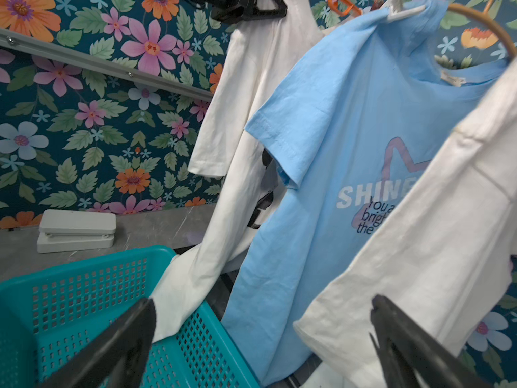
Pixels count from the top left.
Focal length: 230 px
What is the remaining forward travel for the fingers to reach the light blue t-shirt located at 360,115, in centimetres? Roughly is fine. 23 centimetres
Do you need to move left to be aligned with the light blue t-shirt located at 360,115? no
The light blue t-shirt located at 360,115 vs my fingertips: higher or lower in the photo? higher
